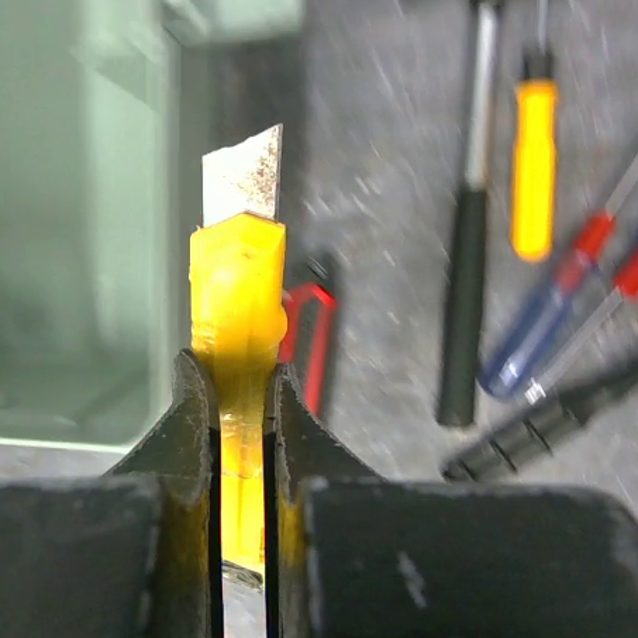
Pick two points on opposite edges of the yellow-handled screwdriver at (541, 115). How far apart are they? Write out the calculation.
Physical span ≈ 1.7 cm
Opposite edges: (519, 114), (555, 116)
Span in pixels = sqrt((555 - 519)^2 + (116 - 114)^2) = 36 px
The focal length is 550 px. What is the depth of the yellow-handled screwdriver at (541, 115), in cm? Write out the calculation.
Distance = focal length * physical span / span in pixels = 550 * 1.7 / 36 = 26.0 cm
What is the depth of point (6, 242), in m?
0.353
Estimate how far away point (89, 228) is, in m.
0.340
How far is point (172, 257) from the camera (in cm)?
22.4
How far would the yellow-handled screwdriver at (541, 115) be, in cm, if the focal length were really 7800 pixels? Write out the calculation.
Distance = focal length * physical span / span in pixels = 7800 * 1.7 / 36 = 368.3 cm
